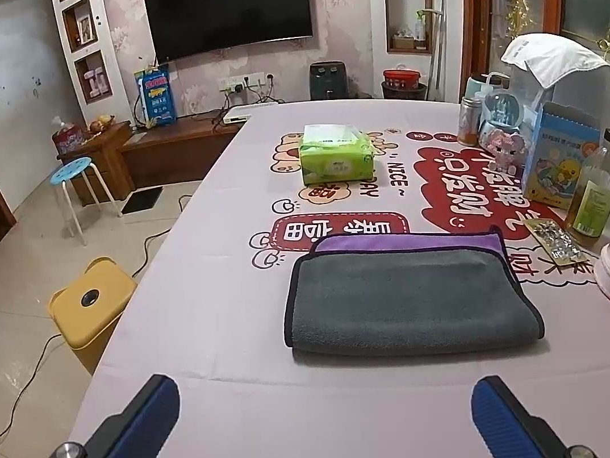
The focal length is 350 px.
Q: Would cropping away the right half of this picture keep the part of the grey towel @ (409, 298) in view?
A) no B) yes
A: A
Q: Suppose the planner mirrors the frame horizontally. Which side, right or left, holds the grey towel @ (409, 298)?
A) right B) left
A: B
